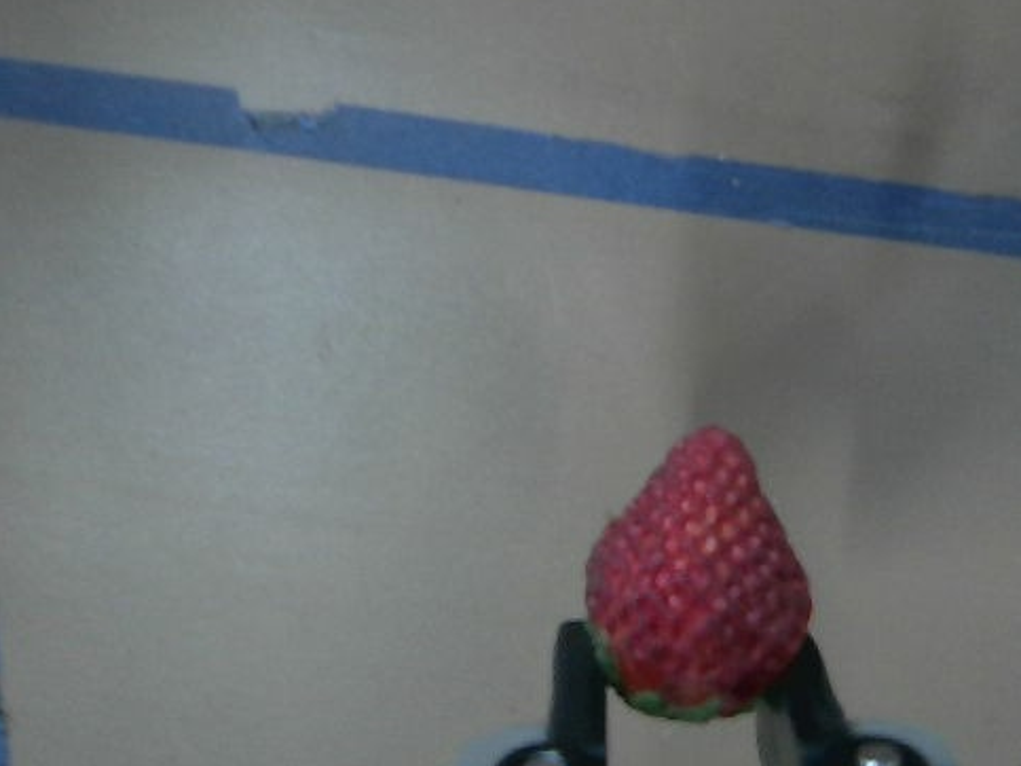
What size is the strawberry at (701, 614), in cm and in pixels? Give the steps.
True size: about 3.3 cm
Edges: (642, 489), (746, 709)
Size in the image = sqrt((746 - 642)^2 + (709 - 489)^2) = 243 px
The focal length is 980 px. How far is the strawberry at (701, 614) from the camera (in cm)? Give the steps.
Distance = focal length * true size / size in the image = 980 * 3.3 / 243 = 13.3 cm
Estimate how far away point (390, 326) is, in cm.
17.5
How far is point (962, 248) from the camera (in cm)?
16.9
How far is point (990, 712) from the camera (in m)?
0.205
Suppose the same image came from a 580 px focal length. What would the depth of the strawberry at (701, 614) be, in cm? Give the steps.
Distance = focal length * true size / size in the image = 580 * 3.3 / 243 = 7.9 cm
